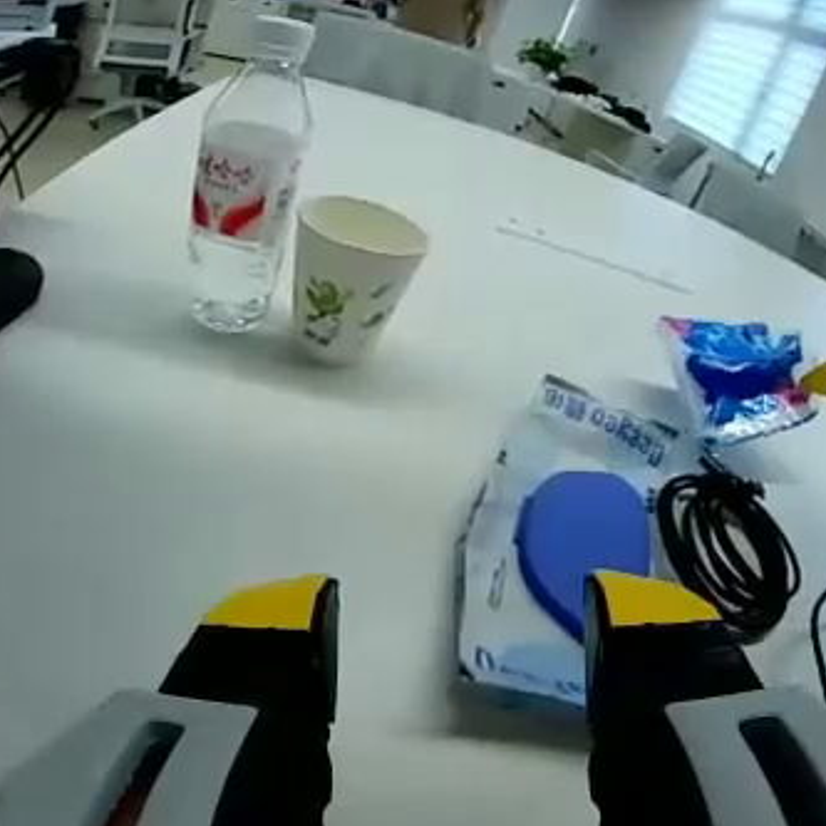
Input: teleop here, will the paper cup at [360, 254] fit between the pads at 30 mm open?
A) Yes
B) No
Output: B
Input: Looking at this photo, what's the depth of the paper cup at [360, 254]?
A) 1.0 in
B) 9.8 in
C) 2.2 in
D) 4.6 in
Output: B
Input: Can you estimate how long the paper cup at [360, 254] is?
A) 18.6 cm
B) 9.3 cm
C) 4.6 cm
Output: B
